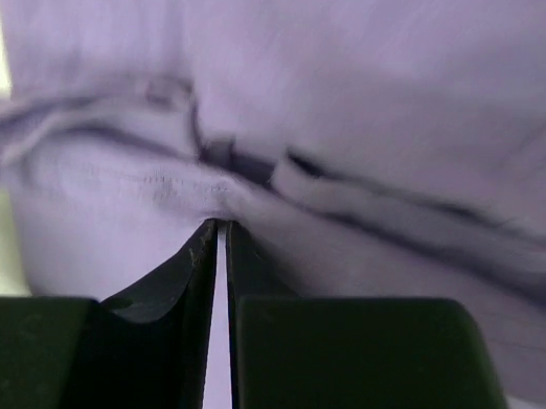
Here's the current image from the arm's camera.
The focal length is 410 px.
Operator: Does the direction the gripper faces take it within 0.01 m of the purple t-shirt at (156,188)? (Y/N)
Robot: N.
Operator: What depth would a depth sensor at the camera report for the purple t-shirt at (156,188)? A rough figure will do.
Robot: 0.15 m or so.
